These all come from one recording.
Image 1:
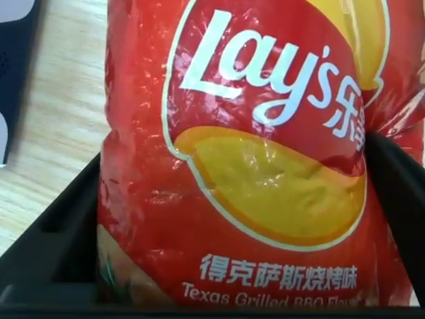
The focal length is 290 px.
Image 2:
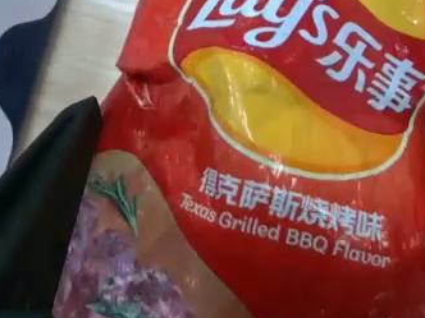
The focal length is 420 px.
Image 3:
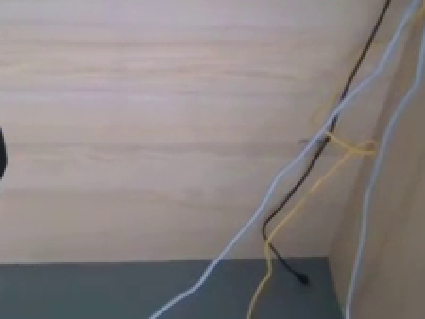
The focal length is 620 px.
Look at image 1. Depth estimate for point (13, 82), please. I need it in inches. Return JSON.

{"answer_in": 5.9}

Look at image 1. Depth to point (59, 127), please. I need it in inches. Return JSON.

{"answer_in": 6.0}

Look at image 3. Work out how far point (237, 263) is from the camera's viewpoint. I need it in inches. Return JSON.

{"answer_in": 47.4}

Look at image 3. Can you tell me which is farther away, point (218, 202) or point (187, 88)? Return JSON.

{"answer": "point (218, 202)"}

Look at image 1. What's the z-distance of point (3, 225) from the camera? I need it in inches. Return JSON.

{"answer_in": 6.6}

